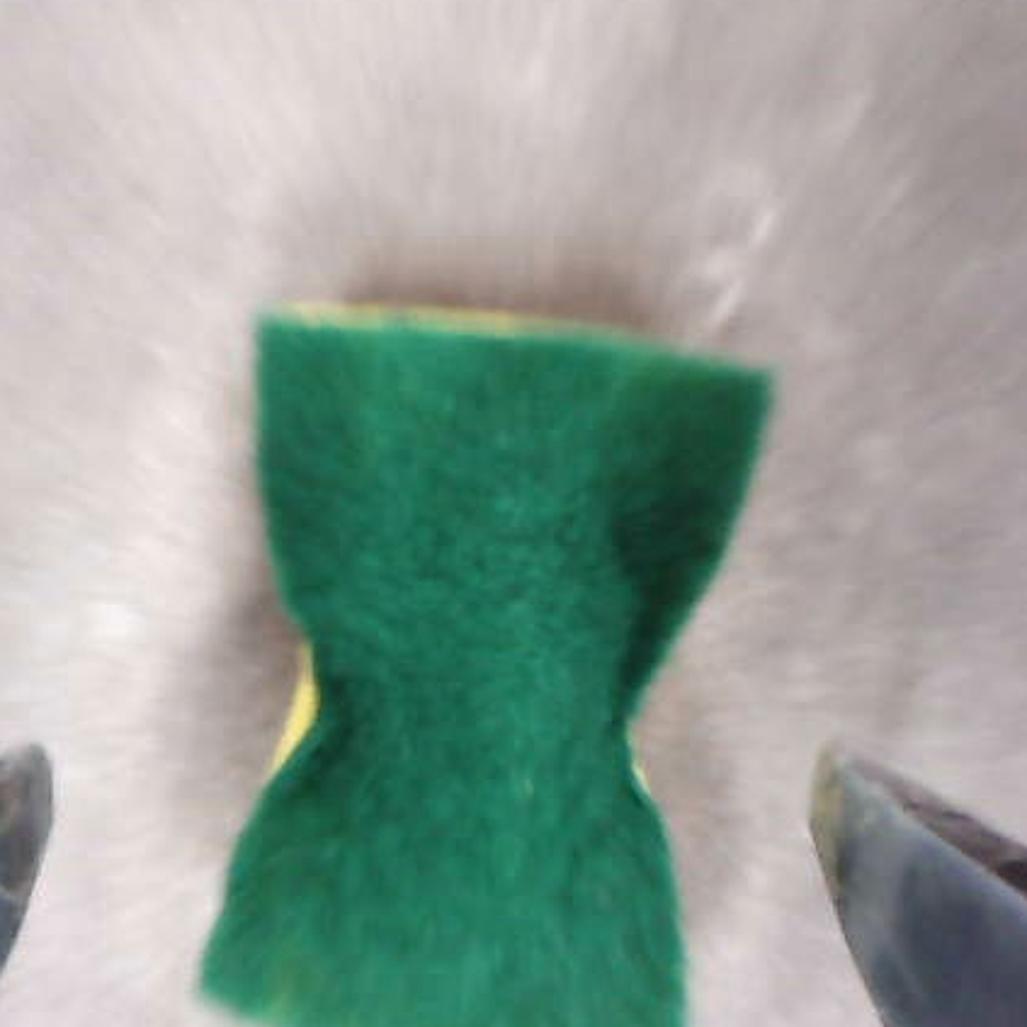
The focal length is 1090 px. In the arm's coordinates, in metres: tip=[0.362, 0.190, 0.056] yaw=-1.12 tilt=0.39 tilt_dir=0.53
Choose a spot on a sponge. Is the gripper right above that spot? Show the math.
Sponge: at (501, 494)
Going straight down, the gripper lands at: (438, 759)
Gap right in the image ≈ 0.008 m
Gap up in the image ≈ 0.034 m
Image right, in the arm's axes = (cos(yaw), sin(yaw)) = (cos(-1.12), sin(-1.12)) = (0.436, -0.900)
Image up, in the arm's axes = (-sin(yaw), cos(yaw)) = (0.900, 0.436)
Move = gap right * image right + gap up * image up = 0.008 * (0.436, -0.900) + 0.034 * (0.900, 0.436) = (0.034, 0.008) m
Goal = tip + move = (0.362, 0.190) + (0.034, 0.008) = (0.396, 0.198) m
Length of the move = sqrt(0.034^2 + 0.008^2) = 0.035 m
Lined up (within 0.02 m)? 0.035 >= 0.02, so no
